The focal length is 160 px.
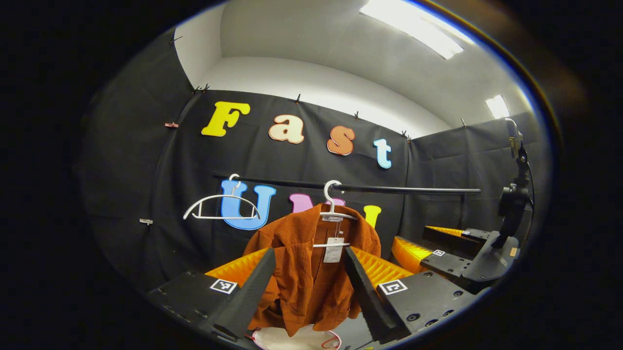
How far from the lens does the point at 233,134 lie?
2.890 feet

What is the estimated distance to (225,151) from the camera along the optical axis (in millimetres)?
846

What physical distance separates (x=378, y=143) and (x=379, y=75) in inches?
65.62

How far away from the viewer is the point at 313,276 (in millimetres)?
363

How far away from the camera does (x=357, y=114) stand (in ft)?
3.966

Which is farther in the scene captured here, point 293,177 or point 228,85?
point 228,85

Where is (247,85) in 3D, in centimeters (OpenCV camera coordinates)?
(-78.5, -129.5, 149.0)

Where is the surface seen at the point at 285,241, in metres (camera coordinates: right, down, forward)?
(-0.057, 0.162, 0.318)

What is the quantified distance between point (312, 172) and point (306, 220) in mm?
646

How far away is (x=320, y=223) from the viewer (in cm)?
39.2

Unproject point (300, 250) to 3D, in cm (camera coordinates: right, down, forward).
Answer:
(-2.5, 18.6, 31.6)

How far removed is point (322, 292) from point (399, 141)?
4.609 ft

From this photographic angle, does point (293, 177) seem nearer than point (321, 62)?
Yes

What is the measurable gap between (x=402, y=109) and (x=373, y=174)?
169.5cm

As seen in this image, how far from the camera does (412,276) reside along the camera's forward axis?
2.54 inches

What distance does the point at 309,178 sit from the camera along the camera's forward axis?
0.959 m

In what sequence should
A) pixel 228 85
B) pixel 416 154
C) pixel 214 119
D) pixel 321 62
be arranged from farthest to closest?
1. pixel 321 62
2. pixel 228 85
3. pixel 416 154
4. pixel 214 119

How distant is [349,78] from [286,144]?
189.7 cm

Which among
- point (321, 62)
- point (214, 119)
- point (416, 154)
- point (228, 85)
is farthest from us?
point (321, 62)

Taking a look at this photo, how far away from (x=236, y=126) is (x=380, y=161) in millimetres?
1070

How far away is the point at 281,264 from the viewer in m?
0.305

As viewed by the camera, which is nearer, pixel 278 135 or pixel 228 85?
pixel 278 135

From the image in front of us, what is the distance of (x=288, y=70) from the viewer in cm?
168.3
